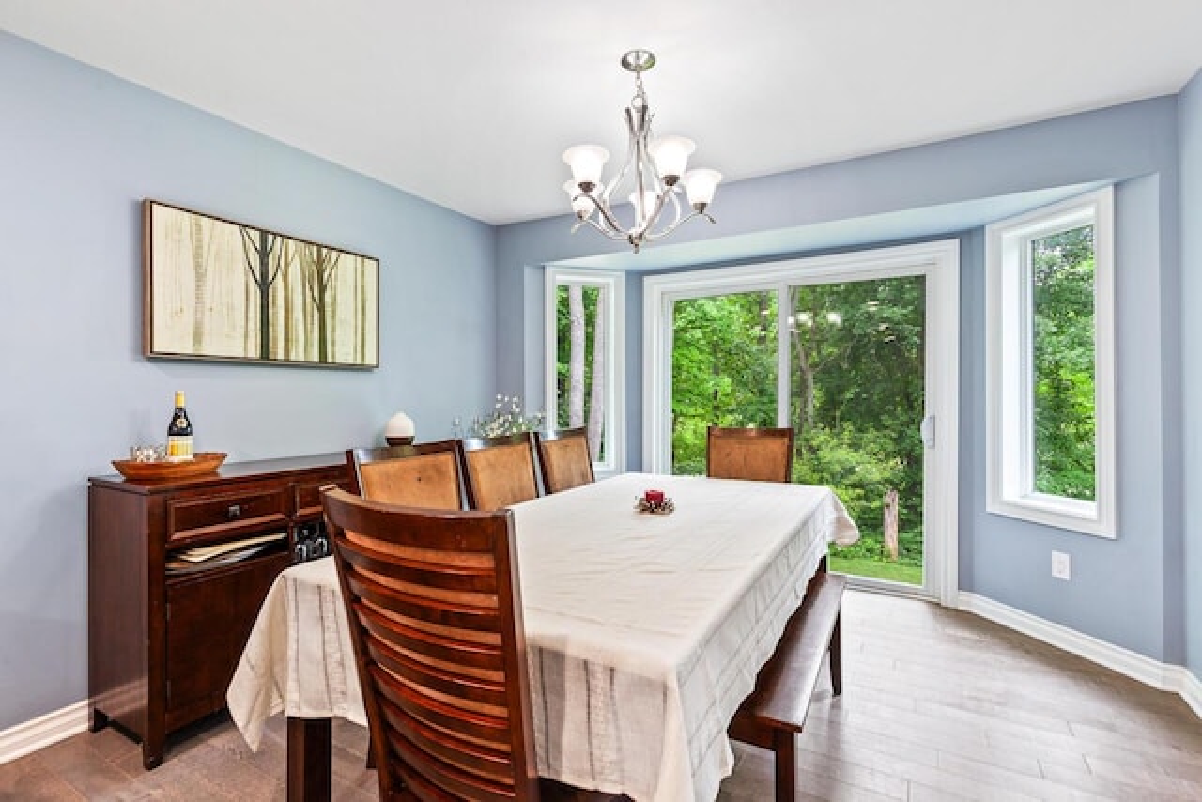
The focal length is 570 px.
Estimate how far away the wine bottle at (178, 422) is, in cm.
218.7
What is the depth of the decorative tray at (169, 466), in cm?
203.7
